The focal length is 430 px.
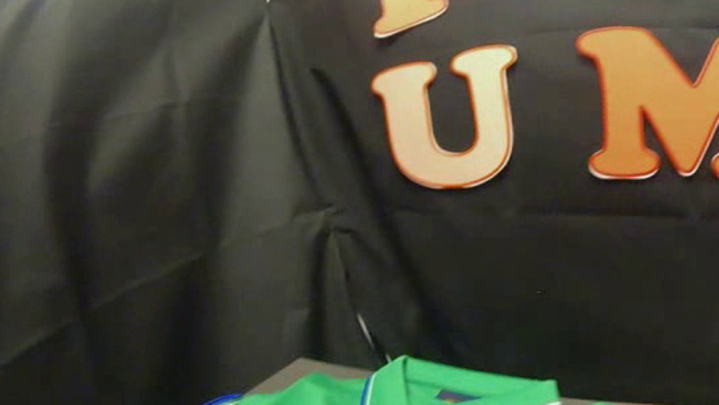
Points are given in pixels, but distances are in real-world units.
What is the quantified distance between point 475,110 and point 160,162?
1.992ft

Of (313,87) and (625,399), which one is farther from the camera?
(313,87)

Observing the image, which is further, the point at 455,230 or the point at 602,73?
the point at 455,230

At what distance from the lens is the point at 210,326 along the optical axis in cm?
77.0

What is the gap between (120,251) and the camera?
0.660 meters

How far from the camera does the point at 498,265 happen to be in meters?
0.861

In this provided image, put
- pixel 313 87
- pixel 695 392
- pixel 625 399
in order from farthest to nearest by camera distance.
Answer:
1. pixel 313 87
2. pixel 625 399
3. pixel 695 392

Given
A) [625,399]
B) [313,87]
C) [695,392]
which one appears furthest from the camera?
[313,87]

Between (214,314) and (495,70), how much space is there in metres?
0.754

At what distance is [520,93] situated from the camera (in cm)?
77.9

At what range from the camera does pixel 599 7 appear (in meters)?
0.660

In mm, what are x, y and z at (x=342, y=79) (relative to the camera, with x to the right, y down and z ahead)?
(-57, -338, 1004)

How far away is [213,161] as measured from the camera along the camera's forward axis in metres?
0.826

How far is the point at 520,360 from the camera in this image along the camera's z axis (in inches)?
33.62

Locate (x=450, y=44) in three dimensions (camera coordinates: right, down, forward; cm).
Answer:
(16.2, -39.5, 85.7)

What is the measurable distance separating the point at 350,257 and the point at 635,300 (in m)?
0.660

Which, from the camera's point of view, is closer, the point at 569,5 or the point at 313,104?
the point at 569,5

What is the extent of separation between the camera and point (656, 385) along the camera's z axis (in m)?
0.643

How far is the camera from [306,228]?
0.972 meters

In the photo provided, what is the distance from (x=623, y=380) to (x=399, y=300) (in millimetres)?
588

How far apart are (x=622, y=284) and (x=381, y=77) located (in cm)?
71.7

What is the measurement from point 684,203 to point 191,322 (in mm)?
921

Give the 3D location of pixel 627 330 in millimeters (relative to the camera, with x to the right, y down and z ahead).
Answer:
(515, 269, 683)
